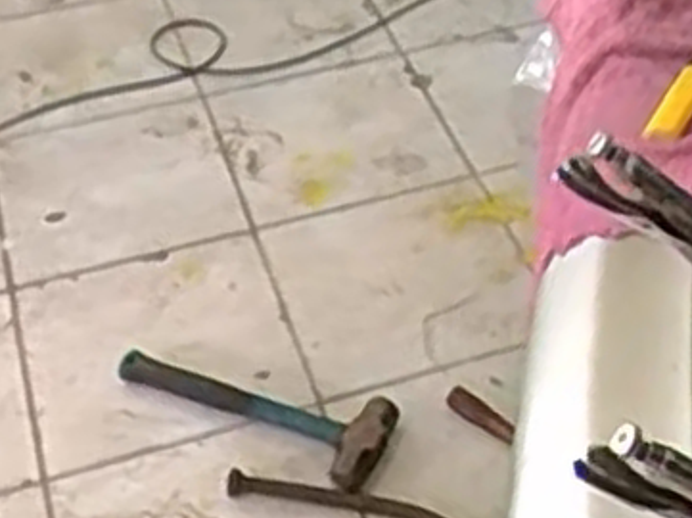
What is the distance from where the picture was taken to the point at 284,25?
2.063 metres

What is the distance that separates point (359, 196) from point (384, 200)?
3.6 centimetres

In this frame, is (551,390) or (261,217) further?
(261,217)

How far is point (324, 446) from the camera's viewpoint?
1.442m

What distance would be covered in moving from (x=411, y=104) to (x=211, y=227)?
1.236 feet

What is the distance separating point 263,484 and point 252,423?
78mm

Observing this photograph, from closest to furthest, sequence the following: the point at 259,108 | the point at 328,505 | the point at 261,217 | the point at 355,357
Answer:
the point at 328,505
the point at 355,357
the point at 261,217
the point at 259,108

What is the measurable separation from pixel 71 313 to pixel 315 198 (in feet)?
1.156

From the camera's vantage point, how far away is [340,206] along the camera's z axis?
177.8 cm

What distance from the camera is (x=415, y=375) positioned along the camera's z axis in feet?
5.041

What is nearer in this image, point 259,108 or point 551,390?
point 551,390

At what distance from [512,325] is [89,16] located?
3.151 ft

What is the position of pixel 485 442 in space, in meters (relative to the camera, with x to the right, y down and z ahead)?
(0.156, 0.204, 1.466)

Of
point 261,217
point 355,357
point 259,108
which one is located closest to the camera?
point 355,357

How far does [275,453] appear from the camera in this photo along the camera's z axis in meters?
1.448

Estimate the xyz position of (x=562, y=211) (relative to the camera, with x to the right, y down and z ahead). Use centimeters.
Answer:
(13.6, -2.9, 82.3)

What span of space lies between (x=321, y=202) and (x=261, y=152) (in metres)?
0.130

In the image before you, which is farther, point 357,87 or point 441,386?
point 357,87

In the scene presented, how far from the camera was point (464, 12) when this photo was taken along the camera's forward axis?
6.919 feet

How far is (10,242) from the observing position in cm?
174.5

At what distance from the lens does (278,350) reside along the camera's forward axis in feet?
5.231

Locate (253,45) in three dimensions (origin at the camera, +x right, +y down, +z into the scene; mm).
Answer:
(-139, -325, 2012)

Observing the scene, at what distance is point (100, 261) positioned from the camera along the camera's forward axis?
5.608 feet
